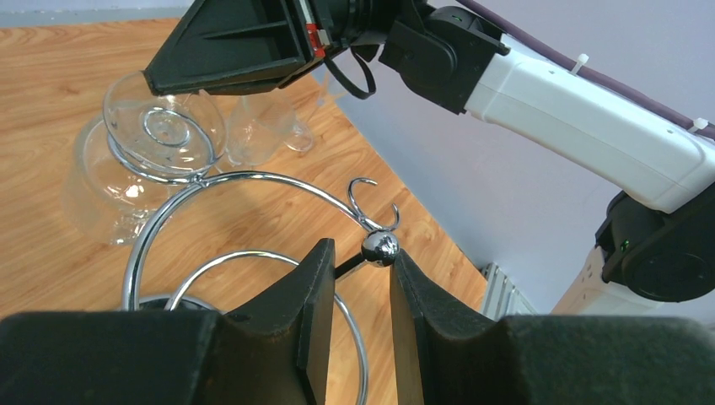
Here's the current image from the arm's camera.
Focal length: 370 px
**What's the length of the vector from the point at x=464, y=195 to the point at x=567, y=109 in cm?**
approximately 50.9 centimetres

**Less than 40 centimetres from the camera: is that where the point at x=559, y=294 is? Reply YES or NO.**
NO

**From where the camera is, is the point at x=177, y=42 the more distant one compared to the point at x=15, y=186? Reply YES or NO.**
NO

